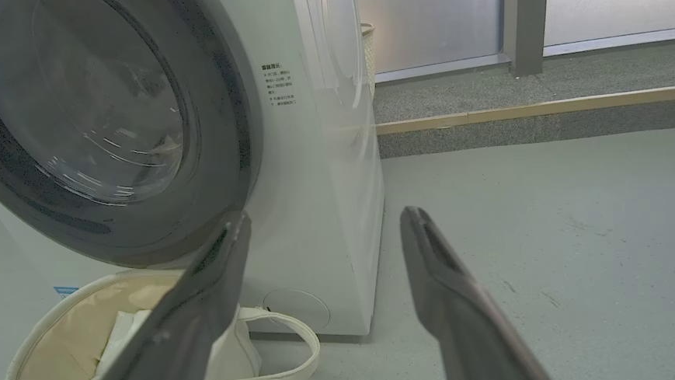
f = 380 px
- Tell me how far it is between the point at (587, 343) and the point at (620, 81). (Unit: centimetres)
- 81.3 centimetres
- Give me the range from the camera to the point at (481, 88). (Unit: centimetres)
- 118.6 centimetres
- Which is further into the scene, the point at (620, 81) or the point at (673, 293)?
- the point at (620, 81)
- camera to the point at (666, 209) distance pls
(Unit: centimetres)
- 78.4 centimetres
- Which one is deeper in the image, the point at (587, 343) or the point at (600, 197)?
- the point at (600, 197)
